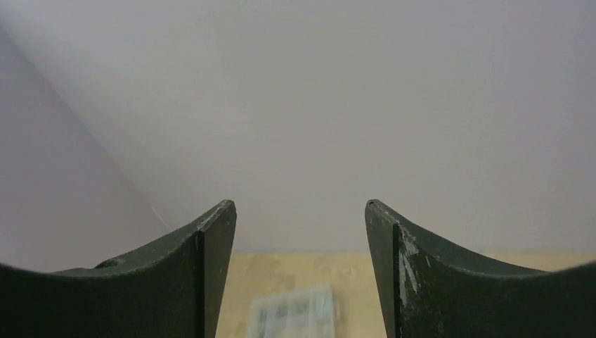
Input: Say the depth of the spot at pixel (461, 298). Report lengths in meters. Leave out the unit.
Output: 0.063
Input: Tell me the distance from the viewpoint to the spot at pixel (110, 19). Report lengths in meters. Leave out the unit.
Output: 0.616
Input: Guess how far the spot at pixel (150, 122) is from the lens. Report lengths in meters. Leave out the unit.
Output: 0.753
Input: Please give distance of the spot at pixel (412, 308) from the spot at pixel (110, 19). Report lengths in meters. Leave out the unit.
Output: 0.764
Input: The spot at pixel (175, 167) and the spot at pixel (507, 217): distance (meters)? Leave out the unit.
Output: 0.795
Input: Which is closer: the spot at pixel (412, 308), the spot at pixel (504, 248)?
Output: spot at pixel (412, 308)
